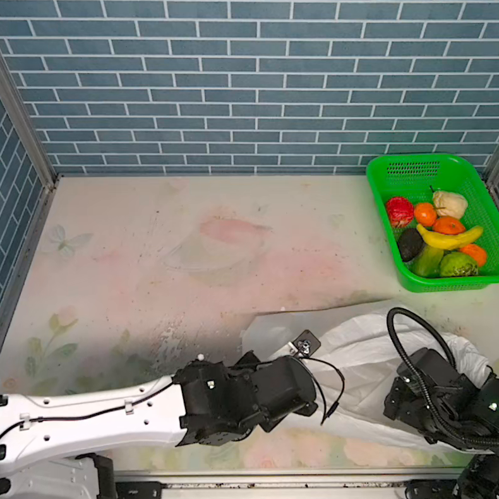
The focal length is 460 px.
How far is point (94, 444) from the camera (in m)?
0.47
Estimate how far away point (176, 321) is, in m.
0.97
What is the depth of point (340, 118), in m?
1.15
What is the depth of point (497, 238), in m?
1.01
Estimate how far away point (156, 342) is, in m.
0.94
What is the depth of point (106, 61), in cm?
102.1
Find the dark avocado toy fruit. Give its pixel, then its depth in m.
(411, 241), 1.041 m
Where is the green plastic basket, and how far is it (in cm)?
(443, 225), 107.3 cm
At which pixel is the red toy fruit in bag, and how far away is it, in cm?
(400, 210), 109.2 cm
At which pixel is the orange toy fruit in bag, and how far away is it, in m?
(447, 224), 1.075 m
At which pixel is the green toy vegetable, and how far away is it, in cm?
(427, 263), 100.7 cm
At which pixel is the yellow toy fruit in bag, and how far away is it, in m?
(433, 241), 1.015 m
